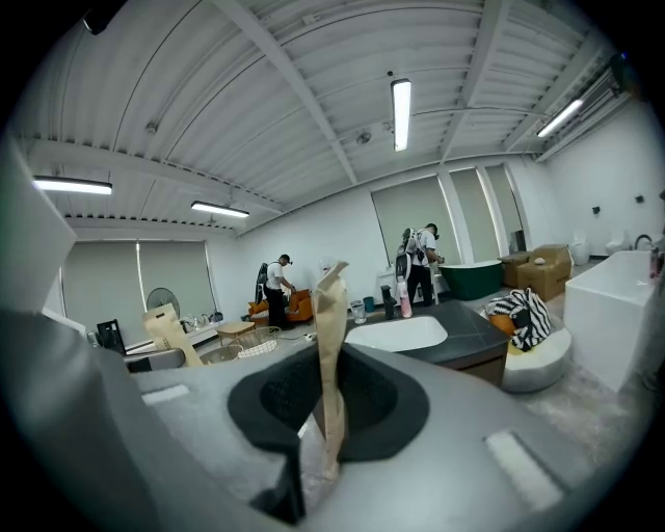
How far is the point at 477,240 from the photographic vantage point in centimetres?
258.7

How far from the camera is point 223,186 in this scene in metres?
2.186

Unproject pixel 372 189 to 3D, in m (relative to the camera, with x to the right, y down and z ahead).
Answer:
(0.832, -1.664, 3.216)

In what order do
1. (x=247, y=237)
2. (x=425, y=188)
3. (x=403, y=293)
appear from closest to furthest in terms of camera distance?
(x=403, y=293) < (x=425, y=188) < (x=247, y=237)

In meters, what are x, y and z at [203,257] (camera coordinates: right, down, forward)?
(-3.526, -0.211, 3.484)

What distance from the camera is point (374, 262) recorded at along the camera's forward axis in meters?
3.278

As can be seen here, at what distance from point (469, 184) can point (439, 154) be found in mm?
939

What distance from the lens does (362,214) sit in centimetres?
331.7

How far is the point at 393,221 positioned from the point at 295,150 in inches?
92.07

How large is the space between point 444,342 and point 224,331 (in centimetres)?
296.1

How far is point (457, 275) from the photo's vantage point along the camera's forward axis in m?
2.281

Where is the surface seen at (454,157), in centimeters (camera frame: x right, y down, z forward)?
(243.4, -218.9, 234.9)

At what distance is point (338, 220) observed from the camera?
137.11 inches

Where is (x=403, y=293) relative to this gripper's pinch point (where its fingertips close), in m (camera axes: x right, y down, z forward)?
(0.360, 0.093, 0.654)

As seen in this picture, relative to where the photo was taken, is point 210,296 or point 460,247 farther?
point 210,296

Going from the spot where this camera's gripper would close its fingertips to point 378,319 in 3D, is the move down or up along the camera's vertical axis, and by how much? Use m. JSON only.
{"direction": "down", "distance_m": 0.260}

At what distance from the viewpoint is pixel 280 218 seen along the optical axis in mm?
3972

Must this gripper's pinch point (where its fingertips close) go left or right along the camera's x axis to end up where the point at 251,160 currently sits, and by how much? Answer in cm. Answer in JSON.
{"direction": "left", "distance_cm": 121.7}

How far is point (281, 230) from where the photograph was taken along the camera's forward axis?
396.8cm

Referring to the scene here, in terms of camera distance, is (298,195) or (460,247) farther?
(298,195)

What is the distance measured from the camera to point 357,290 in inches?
133.70

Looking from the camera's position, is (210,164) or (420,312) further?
(210,164)

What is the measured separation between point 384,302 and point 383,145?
2.717m

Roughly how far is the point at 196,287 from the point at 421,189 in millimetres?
5823

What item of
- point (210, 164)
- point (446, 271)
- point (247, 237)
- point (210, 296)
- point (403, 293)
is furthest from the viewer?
point (247, 237)

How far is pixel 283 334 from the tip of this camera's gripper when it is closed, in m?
3.300

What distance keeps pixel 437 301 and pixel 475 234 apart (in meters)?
1.699
